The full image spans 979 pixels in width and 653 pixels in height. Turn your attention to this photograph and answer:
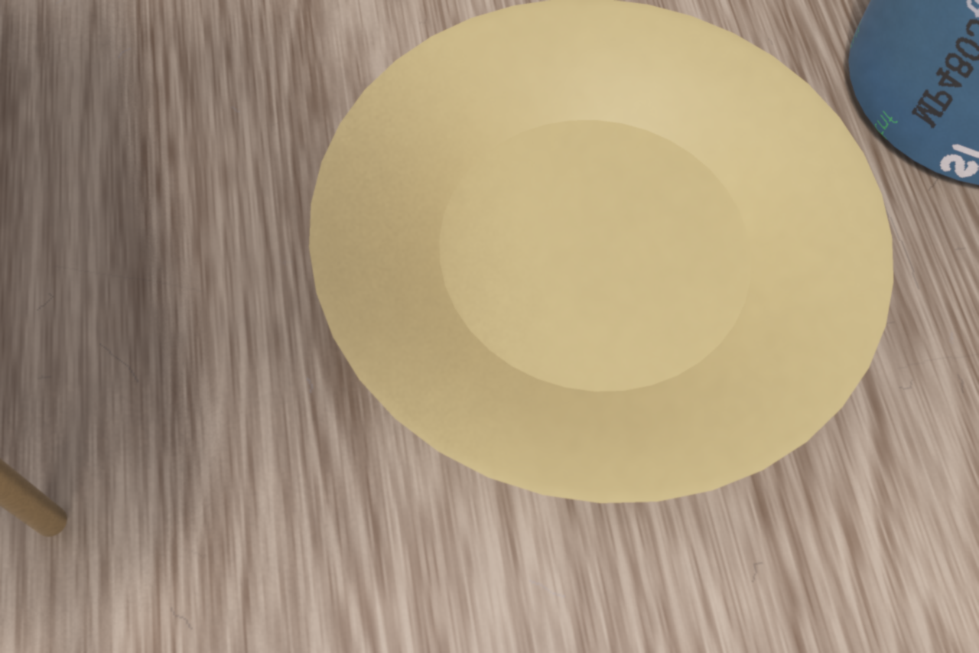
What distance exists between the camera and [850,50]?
32.2cm

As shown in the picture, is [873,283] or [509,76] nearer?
[873,283]

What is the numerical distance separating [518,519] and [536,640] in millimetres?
30

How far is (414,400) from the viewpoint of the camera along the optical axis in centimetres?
25.6

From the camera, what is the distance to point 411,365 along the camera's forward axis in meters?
0.263

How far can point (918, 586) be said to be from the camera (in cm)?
25.6

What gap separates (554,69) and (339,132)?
0.068 metres

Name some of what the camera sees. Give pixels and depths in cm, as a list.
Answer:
- plate (601, 251): 29.1 cm

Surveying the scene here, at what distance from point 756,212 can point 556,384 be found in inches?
3.09

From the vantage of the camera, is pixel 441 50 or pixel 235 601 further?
pixel 441 50

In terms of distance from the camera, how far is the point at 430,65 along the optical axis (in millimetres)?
302

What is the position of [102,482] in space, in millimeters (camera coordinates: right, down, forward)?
(-97, 39, 262)

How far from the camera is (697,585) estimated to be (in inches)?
10.04

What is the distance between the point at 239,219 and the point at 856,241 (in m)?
0.171

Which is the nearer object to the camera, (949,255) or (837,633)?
(837,633)

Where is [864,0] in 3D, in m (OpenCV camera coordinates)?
(0.122, -0.106, 0.339)

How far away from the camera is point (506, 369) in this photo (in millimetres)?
273

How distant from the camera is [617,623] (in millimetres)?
250
